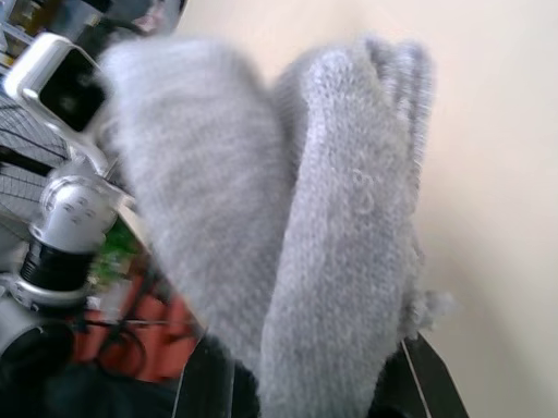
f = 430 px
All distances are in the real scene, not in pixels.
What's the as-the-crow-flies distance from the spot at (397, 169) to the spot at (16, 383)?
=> 416 millimetres
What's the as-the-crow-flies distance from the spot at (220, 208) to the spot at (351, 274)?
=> 21 millimetres
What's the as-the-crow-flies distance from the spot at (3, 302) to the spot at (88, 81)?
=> 229 millimetres
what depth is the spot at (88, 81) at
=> 267 millimetres
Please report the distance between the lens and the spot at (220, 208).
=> 61 millimetres
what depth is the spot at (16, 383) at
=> 359 millimetres
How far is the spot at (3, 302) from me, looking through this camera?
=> 369 millimetres
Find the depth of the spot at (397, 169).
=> 61 millimetres
